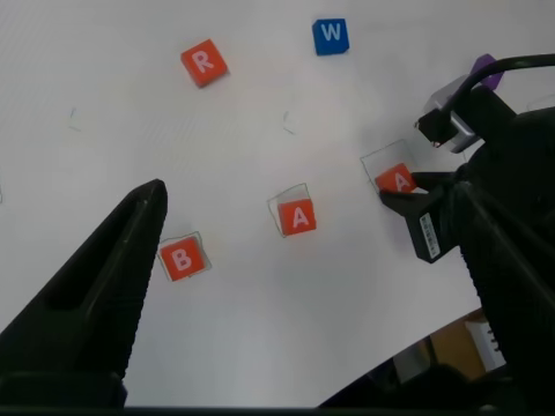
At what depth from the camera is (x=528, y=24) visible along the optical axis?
444mm

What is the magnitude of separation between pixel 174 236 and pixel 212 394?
149 mm

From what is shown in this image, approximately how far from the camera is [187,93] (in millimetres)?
334

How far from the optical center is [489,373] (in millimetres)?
484

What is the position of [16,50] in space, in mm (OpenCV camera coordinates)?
(-211, -128, 297)

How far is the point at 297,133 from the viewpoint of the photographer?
1.190ft

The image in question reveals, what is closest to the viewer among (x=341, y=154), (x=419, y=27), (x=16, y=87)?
(x=16, y=87)

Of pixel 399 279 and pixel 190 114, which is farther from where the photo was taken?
pixel 399 279

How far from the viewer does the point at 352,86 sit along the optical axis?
37.9 cm

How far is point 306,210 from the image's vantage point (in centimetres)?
34.9

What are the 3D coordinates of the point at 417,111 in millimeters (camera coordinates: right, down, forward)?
(151, -104, 400)

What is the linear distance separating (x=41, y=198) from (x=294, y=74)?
0.819ft

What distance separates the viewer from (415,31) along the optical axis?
1.312ft

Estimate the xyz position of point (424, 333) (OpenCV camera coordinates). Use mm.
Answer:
(159, 135, 403)

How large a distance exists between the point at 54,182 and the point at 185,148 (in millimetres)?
110

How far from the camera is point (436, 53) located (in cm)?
40.7

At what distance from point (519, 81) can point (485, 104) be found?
27.0cm

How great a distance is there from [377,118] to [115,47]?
257 mm

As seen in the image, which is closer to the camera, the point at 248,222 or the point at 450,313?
the point at 248,222

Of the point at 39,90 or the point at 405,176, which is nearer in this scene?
the point at 39,90

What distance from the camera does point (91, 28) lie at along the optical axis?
0.312 meters

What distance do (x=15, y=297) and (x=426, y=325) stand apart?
0.390 m

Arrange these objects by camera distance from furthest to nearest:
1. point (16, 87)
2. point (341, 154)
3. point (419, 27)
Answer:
point (419, 27)
point (341, 154)
point (16, 87)
